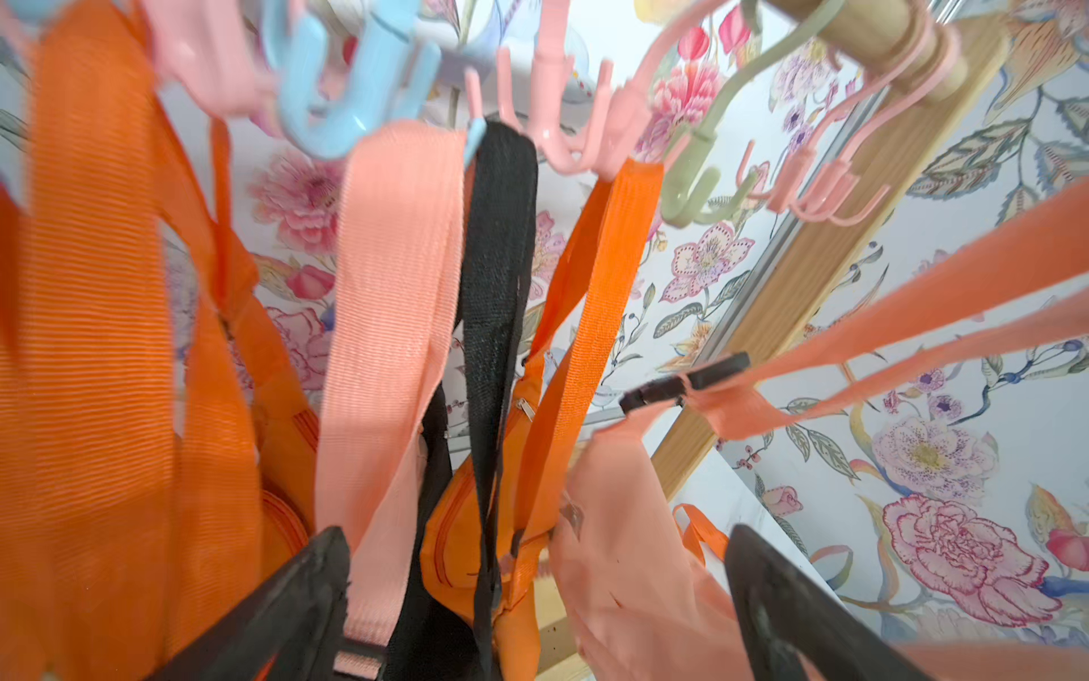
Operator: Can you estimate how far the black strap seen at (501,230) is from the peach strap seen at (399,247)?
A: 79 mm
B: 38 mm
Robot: B
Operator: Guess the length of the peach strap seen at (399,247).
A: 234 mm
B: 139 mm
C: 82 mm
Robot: A
